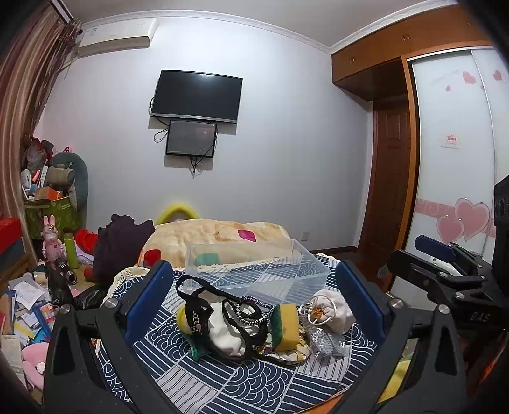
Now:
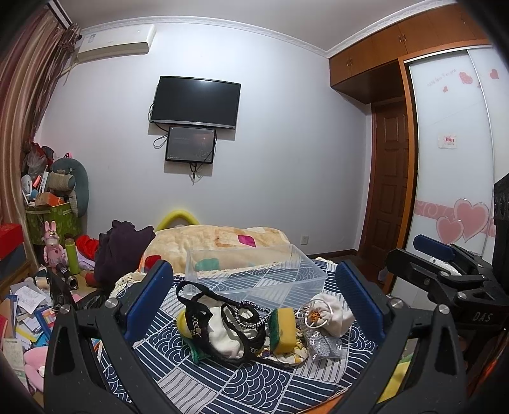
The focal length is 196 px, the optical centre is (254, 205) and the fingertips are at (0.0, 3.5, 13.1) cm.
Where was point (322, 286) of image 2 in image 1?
[324, 282]
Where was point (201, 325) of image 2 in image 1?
[201, 321]
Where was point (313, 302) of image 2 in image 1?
[316, 298]
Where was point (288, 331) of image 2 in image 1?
[291, 327]
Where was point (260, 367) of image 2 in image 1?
[261, 364]
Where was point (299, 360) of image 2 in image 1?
[302, 358]
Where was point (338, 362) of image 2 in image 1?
[341, 360]
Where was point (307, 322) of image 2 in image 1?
[310, 318]
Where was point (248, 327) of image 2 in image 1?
[250, 324]
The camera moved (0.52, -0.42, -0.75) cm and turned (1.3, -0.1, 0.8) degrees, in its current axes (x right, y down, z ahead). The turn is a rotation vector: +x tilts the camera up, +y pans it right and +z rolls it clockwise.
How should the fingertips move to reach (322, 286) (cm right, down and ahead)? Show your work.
Match in image 1: (324, 282)
Lens distortion: too large to triangulate
Depth by eye ≈ 33.5 cm
Right of the camera ≈ 12.9 cm
Down from the camera ≈ 15.4 cm
From the fingertips = (right, down, depth) − fingertips = (12.9, 15.4, 33.5) − (0.0, 3.5, 13.1) = (12.9, 11.9, 20.4) cm
Between the fingers? no
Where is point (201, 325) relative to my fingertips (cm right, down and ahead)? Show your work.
Match in image 1: (201, 321)
Lens distortion: too large to triangulate
Depth by eye ≈ 21.2 cm
Right of the camera ≈ -6.9 cm
Down from the camera ≈ 15.4 cm
From the fingertips = (right, down, depth) − fingertips = (-6.9, 15.4, 21.2) − (0.0, 3.5, 13.1) = (-6.9, 11.9, 8.1) cm
Between the fingers? no
